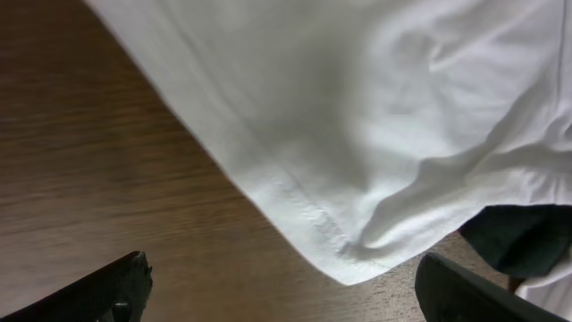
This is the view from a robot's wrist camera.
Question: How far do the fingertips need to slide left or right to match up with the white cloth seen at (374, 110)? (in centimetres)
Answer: Relative to the jaws, the side-to-side position of the white cloth seen at (374, 110) is 3.6cm right.

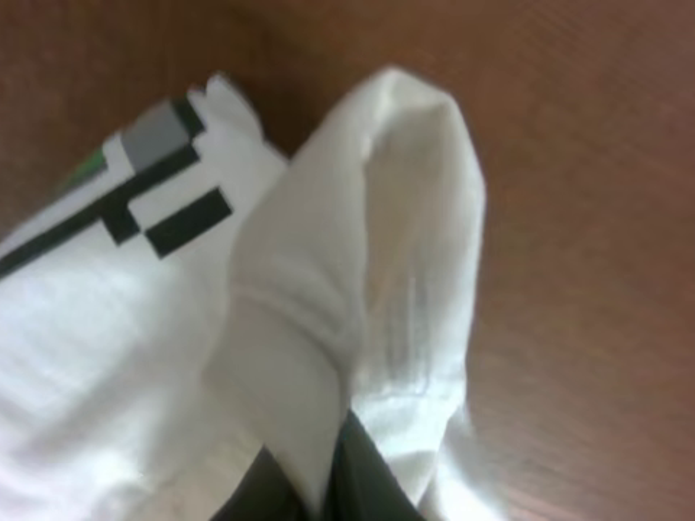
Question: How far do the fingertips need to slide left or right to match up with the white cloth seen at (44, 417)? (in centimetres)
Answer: Relative to the jaws, the side-to-side position of the white cloth seen at (44, 417) is 8.1cm left.

